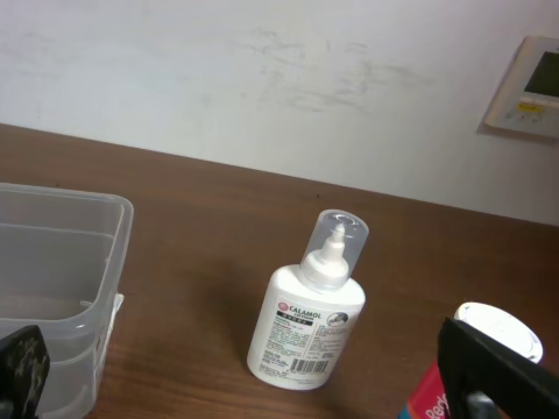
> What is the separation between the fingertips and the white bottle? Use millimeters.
It measures 156 mm.
